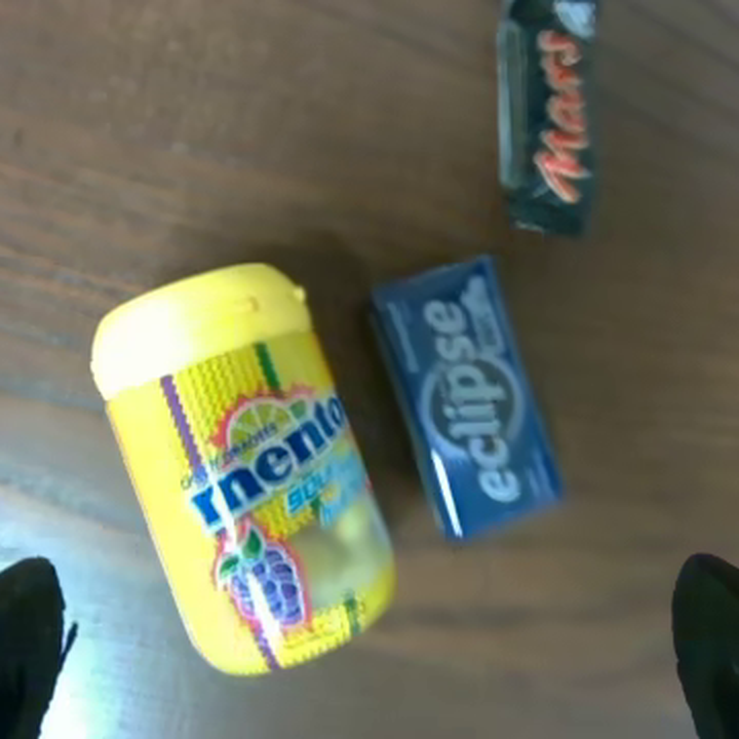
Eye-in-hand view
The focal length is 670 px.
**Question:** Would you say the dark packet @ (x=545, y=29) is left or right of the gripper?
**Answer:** Right

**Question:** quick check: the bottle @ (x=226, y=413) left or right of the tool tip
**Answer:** Left

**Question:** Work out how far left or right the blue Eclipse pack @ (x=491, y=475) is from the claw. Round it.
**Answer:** Right 4 centimetres

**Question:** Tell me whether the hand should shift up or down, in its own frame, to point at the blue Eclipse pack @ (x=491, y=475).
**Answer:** Down

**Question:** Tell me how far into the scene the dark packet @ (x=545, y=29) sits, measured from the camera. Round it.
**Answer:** 21 centimetres

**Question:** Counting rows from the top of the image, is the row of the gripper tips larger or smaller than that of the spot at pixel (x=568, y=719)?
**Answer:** Smaller

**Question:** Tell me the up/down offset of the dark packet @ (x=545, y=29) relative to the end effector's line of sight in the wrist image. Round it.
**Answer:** Up 8 centimetres

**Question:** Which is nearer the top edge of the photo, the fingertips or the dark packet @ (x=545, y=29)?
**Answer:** The dark packet @ (x=545, y=29)

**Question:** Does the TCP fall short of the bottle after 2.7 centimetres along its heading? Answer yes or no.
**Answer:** Yes

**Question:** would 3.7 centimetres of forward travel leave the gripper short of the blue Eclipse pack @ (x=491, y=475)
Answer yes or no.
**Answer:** Yes

